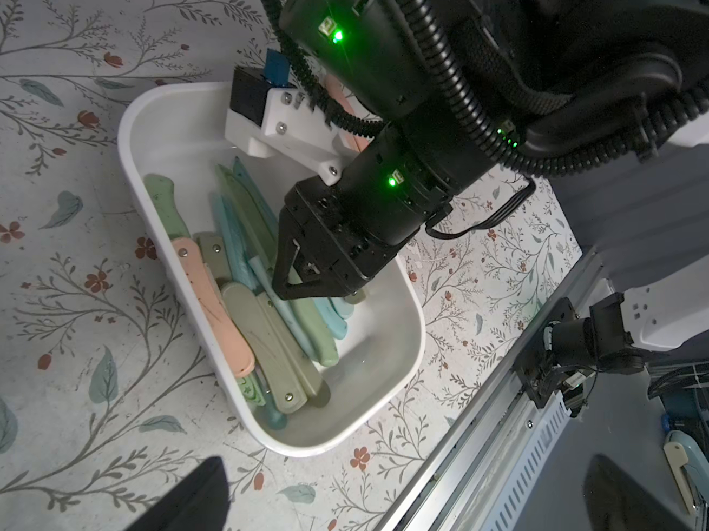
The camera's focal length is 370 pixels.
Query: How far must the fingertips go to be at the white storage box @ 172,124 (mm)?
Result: ~275 mm
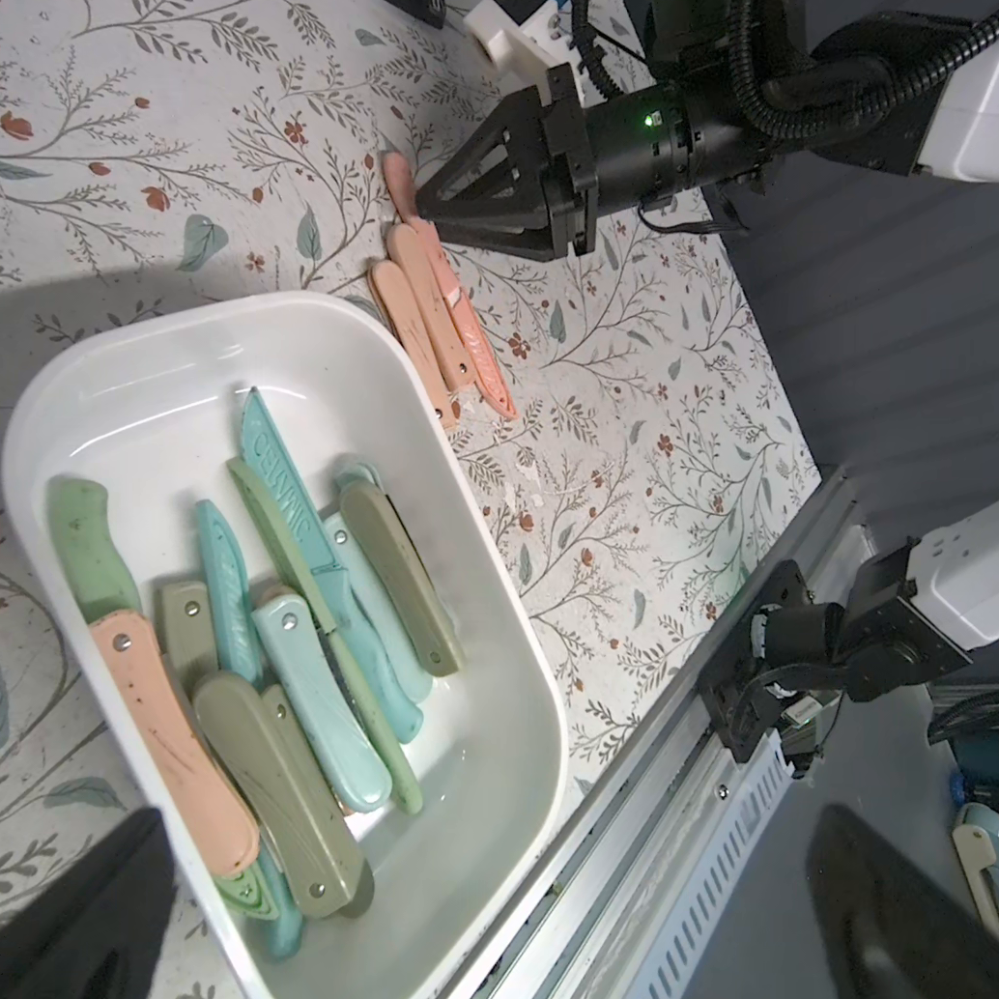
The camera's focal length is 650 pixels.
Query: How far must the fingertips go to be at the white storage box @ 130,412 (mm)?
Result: ~238 mm
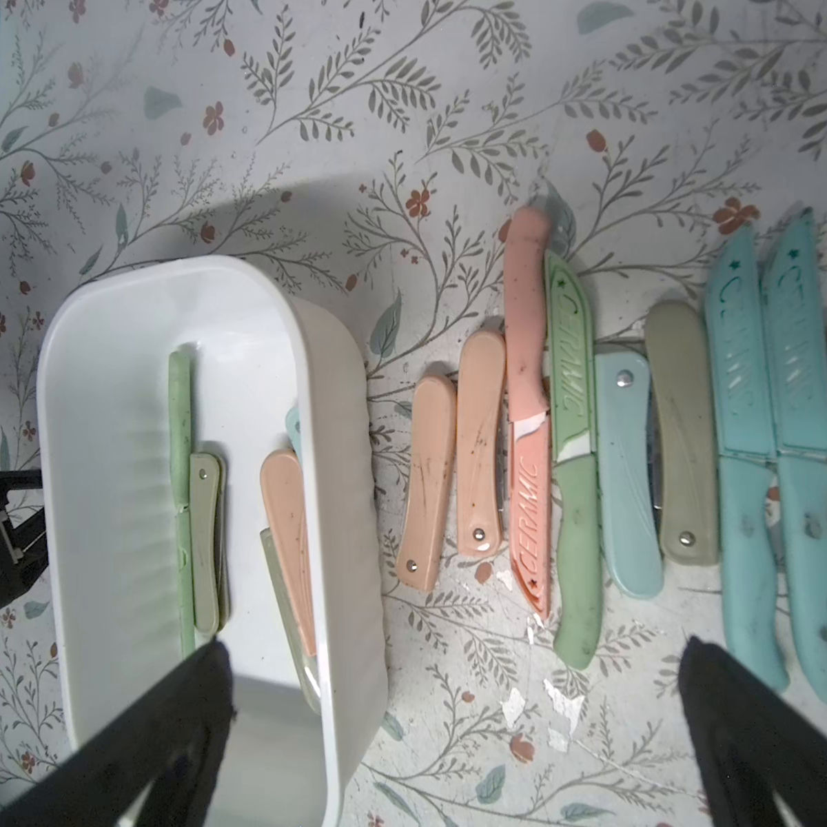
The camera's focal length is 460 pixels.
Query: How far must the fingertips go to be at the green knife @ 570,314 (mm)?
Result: ~145 mm
